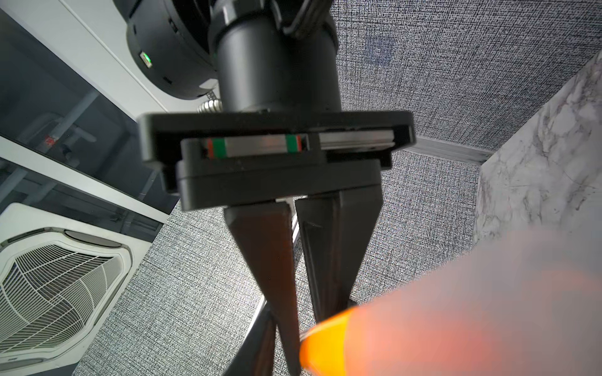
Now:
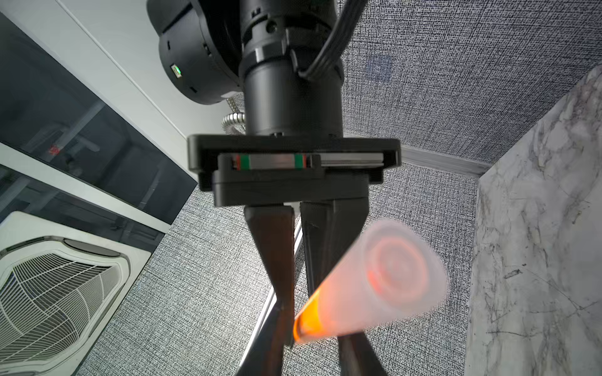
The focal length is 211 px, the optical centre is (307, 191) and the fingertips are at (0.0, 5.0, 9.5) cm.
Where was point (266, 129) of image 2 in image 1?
[247, 108]
